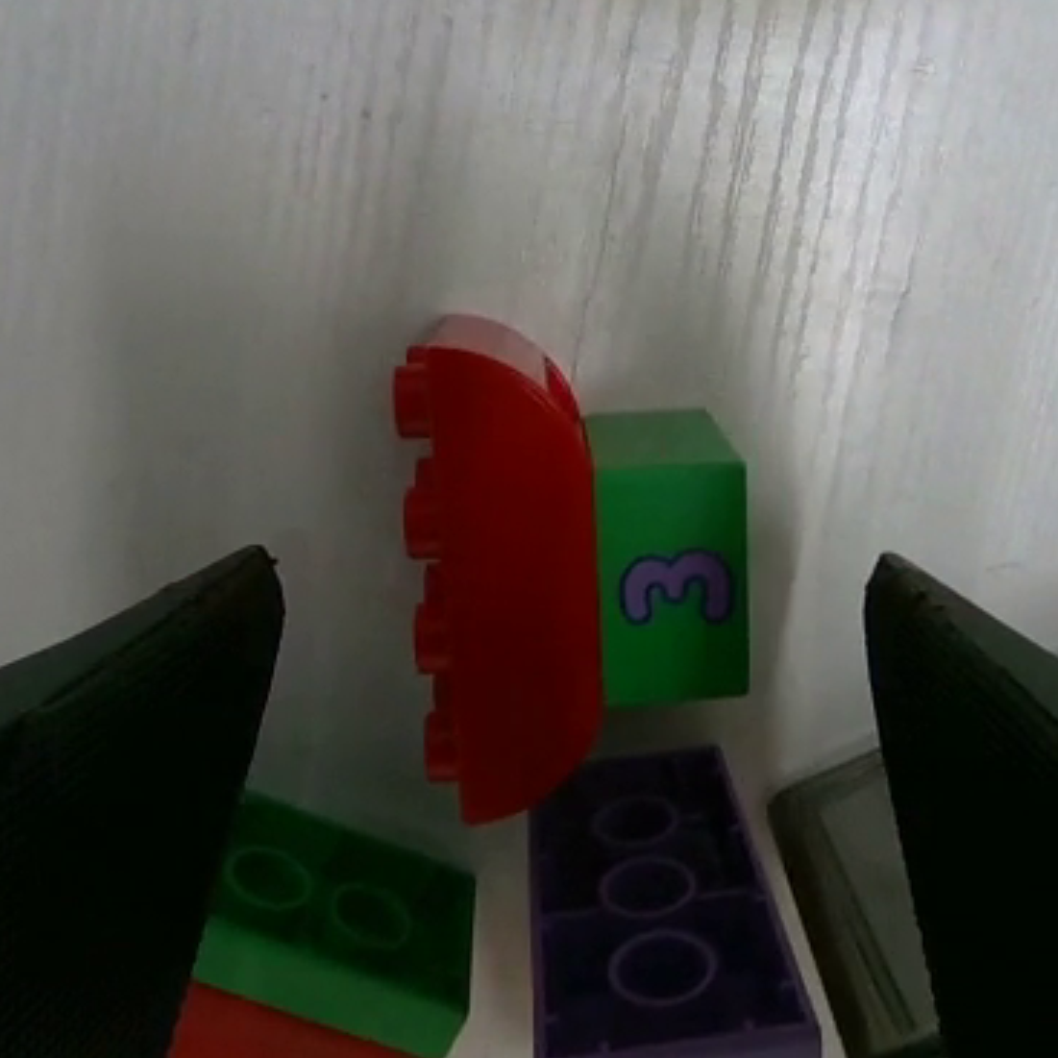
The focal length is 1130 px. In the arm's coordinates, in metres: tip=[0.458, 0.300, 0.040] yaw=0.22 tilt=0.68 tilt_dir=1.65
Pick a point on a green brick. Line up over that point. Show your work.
Green brick: pixel (667, 471)
Going straight down, the gripper lands at: (567, 577)
Gap right in the picture ~ 0.012 m
Gap up in the picture ~ 0.016 m
Picture right, in the arm's axes = (cos(yaw), sin(yaw)) = (cos(0.22), sin(0.22)) = (0.976, 0.218)
Picture up, in the arm's axes = (-sin(yaw), cos(yaw)) = (-0.218, 0.976)
Move = gap right * picture right + gap up * picture up = 0.012 * (0.976, 0.218) + 0.016 * (-0.218, 0.976) = (0.008, 0.018) m
Target = tip + move = (0.458, 0.300) + (0.008, 0.018) = (0.466, 0.318) m
Distance to move = sqrt(0.008**2 + 0.018**2) = 0.01970 m
Lined up already (within 0.02 m)? 0.01970 < 0.02, so yes
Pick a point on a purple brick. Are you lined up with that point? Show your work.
Purple brick: pixel (676, 1004)
Going straight down, the gripper lands at: (567, 577)
Gap right in the picture ~ 0.010 m
Gap up in the picture ~ -0.042 m
Picture right, in the arm's axes = (cos(yaw), sin(yaw)) = (cos(0.22), sin(0.22)) = (0.976, 0.218)
Picture up, in the arm's axes = (-sin(yaw), cos(yaw)) = (-0.218, 0.976)
Move = gap right * picture right + gap up * picture up = 0.010 * (0.976, 0.218) + (-0.042) * (-0.218, 0.976) = (0.019, -0.039) m
Target = tip + move = (0.458, 0.300) + (0.019, -0.039) = (0.477, 0.261) m
Distance to move = sqrt(0.019**2 + (-0.039)**2) = 0.043 m
Lined up (within 0.02 m)? 0.043 >= 0.02, so no
